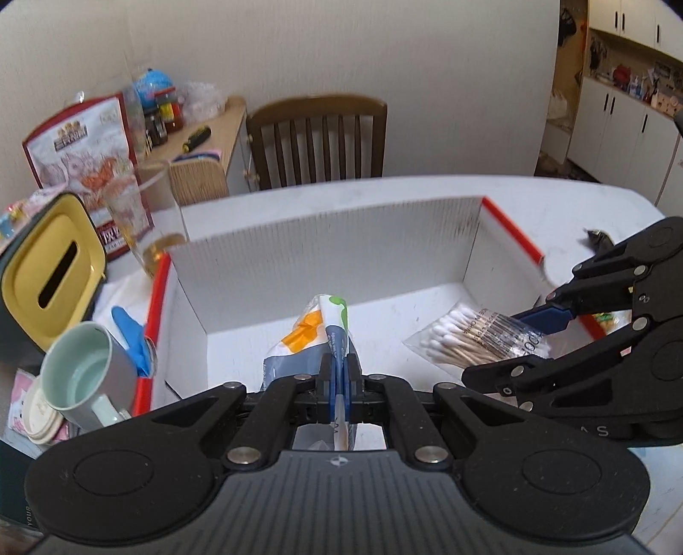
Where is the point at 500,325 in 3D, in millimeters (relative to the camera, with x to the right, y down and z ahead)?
(98, 25, 174)

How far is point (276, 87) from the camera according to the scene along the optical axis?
89.5 cm

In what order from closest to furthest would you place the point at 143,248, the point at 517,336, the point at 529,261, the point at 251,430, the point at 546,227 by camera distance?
the point at 251,430, the point at 517,336, the point at 529,261, the point at 143,248, the point at 546,227

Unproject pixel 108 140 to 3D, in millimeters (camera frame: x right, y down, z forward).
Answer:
(-317, -198, 325)

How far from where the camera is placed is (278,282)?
0.275 m

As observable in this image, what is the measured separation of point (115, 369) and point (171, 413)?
0.174 metres

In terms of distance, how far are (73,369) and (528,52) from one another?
1.588 metres

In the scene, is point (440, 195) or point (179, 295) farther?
point (440, 195)

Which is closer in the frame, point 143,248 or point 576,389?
point 576,389

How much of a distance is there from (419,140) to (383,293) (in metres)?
1.013

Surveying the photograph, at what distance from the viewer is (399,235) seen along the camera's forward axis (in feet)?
0.893

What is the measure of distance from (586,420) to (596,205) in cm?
61.5

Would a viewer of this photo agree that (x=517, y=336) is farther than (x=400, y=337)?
No

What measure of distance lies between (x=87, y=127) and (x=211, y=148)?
12.76 inches

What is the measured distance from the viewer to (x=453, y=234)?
0.927ft

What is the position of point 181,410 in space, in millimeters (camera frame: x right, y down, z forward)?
(-44, 35, 76)

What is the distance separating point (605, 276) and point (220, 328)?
309 mm

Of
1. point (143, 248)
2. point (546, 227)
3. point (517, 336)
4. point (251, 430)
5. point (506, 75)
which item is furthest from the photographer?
point (506, 75)

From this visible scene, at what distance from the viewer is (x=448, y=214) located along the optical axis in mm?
267

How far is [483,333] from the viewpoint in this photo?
0.173 meters

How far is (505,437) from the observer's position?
6.0 cm

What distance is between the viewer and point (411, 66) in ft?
2.982

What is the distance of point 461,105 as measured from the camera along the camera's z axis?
1031 mm
